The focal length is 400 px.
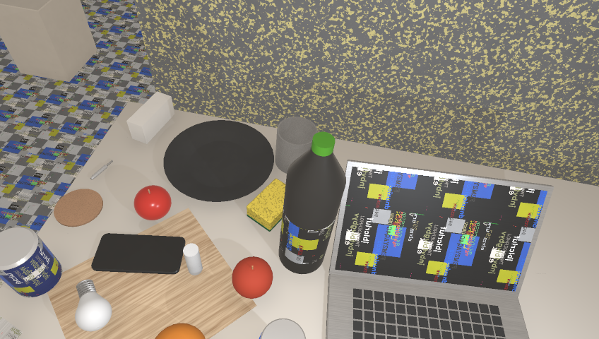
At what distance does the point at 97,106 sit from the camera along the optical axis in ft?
7.08

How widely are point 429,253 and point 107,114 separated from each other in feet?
6.42

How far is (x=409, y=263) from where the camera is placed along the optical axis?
71.3 cm

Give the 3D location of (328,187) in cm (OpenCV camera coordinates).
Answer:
(4.1, 2.5, 54.7)

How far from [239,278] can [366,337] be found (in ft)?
0.77

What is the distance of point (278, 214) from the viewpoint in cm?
76.9

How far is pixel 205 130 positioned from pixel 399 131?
537 mm

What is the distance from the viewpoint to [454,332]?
26.48 inches

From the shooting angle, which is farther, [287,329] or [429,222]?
[429,222]

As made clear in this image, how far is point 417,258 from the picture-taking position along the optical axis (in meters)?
0.71

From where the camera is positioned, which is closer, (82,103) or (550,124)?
(550,124)

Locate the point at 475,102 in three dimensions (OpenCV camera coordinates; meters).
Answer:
(0.446, -0.169, 1.004)

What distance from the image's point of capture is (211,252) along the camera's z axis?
0.74 meters

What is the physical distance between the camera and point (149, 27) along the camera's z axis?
0.99 m

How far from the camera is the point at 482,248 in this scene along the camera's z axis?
70.1 cm

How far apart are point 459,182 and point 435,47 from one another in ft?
1.28

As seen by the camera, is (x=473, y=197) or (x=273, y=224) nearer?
(x=473, y=197)
